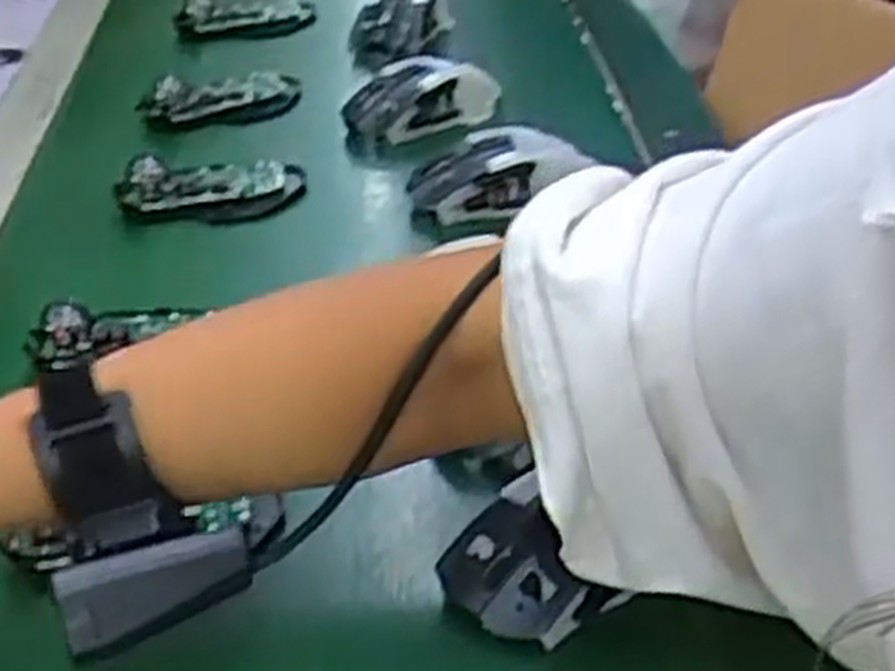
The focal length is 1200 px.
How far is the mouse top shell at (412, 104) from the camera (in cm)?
81.1
